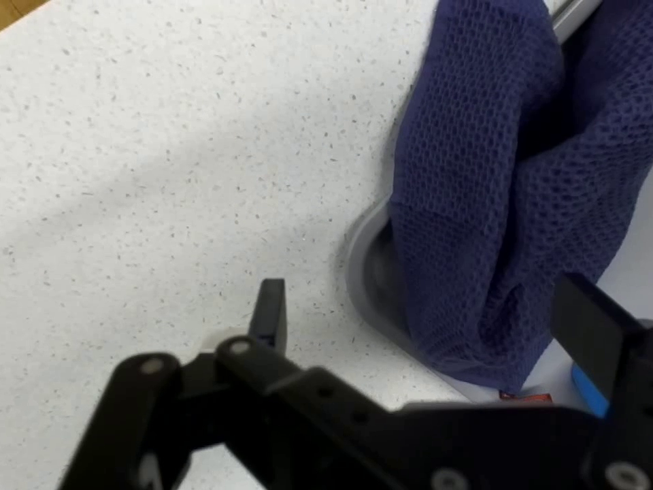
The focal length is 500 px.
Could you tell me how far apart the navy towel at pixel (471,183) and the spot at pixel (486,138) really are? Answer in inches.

0.9 in.

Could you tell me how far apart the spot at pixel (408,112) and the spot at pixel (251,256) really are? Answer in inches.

5.2 in.

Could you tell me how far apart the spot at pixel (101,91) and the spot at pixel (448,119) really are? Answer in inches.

7.4 in.

